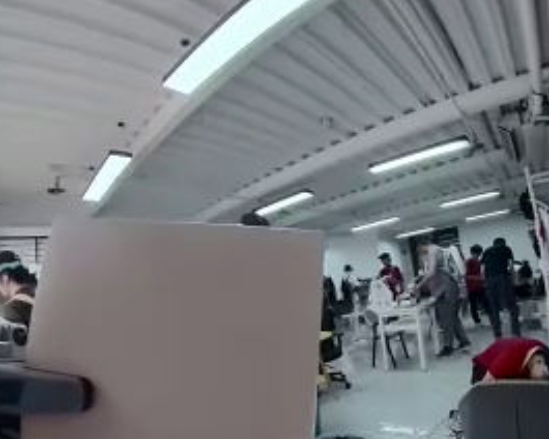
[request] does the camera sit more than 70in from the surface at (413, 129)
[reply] Yes.
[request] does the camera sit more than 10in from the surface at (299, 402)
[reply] No.
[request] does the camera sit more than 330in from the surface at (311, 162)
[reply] No.
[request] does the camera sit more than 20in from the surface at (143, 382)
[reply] No.
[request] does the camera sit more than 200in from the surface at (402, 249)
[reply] No.
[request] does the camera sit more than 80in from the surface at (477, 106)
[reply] Yes.
